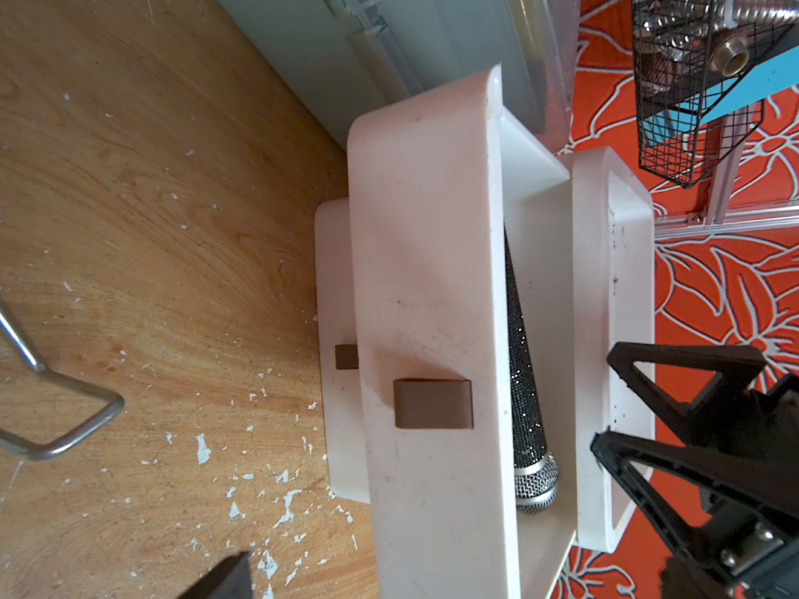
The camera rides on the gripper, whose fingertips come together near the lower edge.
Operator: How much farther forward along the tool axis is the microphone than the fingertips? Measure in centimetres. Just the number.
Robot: 16.0
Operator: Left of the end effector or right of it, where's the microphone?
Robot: right
